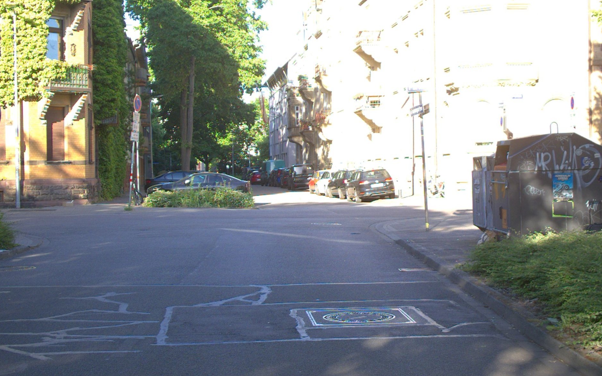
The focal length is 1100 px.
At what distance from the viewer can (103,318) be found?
11.2m

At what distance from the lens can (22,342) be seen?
32.2 ft

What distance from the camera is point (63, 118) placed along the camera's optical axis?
137ft

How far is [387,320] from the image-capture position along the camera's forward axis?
11118 millimetres

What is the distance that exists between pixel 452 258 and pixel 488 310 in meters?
5.00

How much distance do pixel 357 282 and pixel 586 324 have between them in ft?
17.2

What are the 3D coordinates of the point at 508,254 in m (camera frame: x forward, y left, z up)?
(13.31, -2.51, -0.80)

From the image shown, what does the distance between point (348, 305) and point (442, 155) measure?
122 ft

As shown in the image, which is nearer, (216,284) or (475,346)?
(475,346)

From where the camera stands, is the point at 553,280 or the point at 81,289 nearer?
the point at 553,280

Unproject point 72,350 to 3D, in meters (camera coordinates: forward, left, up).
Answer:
(9.25, 1.92, -1.36)

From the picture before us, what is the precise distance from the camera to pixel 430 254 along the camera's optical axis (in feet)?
57.4

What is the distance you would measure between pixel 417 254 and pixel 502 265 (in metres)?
5.50

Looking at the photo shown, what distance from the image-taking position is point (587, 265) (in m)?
10.5

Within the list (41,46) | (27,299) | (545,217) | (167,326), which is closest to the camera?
(167,326)

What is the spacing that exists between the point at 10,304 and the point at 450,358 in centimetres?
587

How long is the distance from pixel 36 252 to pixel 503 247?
9.38 m

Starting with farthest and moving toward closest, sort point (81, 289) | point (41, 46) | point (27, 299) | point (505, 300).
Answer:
1. point (41, 46)
2. point (81, 289)
3. point (27, 299)
4. point (505, 300)

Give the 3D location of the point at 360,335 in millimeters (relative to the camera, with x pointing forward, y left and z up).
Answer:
(10079, -542, -1344)

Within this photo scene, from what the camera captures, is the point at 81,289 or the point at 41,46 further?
the point at 41,46

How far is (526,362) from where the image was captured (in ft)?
28.4

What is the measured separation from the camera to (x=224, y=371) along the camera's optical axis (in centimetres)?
841

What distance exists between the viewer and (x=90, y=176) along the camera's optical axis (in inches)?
1668
